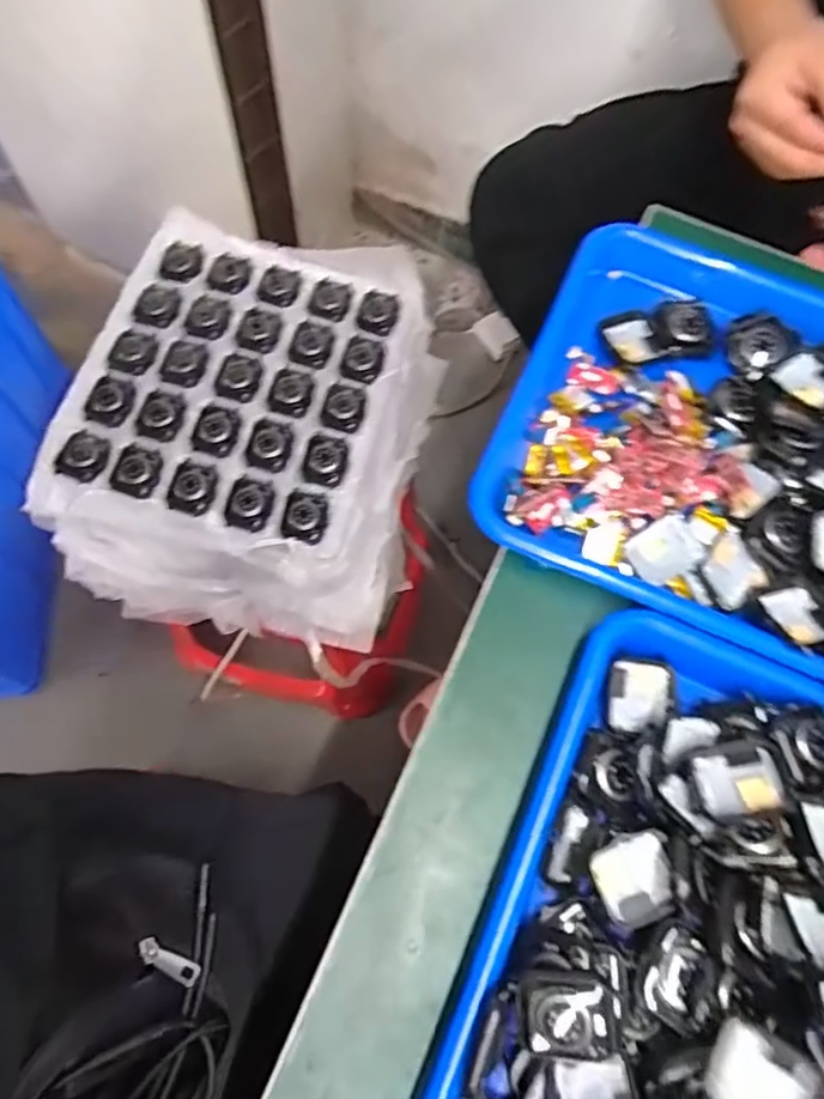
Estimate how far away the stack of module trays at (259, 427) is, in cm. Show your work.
Endpoints: (205, 220), (131, 619)
Actual size: about 39.6 cm
Size in pixels = sqrt((205 - 131)^2 + (619 - 220)^2) = 406 px
Focal length: about 720 px
Distance = focal length * actual size / size in pixels = 720 * 39.6 / 406 = 70.2 cm
